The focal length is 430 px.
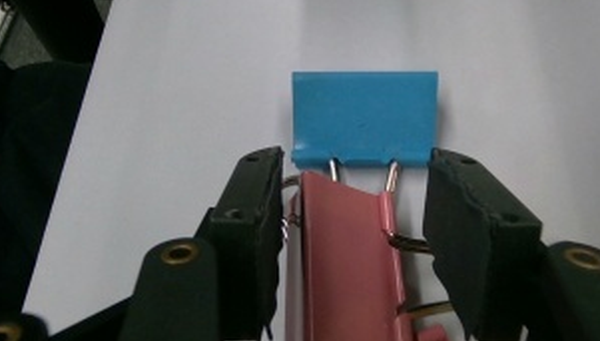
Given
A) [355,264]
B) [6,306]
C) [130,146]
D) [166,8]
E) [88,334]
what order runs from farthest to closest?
[6,306], [166,8], [130,146], [355,264], [88,334]

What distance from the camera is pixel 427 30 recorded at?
149mm

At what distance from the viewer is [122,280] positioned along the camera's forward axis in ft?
0.42

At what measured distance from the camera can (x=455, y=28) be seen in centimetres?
14.8

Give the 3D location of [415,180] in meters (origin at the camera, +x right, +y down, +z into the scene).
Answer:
(0.034, 0.003, 0.127)

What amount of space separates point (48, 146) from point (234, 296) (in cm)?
21.3

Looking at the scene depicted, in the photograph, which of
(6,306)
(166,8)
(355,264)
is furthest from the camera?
(6,306)

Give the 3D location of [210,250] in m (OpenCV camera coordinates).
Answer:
(-0.013, 0.012, 0.065)

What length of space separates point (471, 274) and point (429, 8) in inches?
4.43

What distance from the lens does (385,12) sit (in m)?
0.15

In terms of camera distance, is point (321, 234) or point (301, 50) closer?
point (321, 234)

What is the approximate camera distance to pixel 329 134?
0.411 feet

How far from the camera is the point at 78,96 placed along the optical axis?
0.25m

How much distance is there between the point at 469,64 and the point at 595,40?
0.04m

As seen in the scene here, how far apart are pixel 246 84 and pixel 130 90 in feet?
0.14

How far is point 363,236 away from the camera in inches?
3.82

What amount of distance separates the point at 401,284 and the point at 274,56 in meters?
0.09

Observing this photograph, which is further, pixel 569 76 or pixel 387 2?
pixel 387 2

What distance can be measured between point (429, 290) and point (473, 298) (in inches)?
1.73

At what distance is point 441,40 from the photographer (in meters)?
0.15

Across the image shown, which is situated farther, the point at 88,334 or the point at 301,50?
the point at 301,50

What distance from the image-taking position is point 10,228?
0.22 m

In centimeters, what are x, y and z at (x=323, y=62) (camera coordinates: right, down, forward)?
(0.8, -3.8, 15.0)
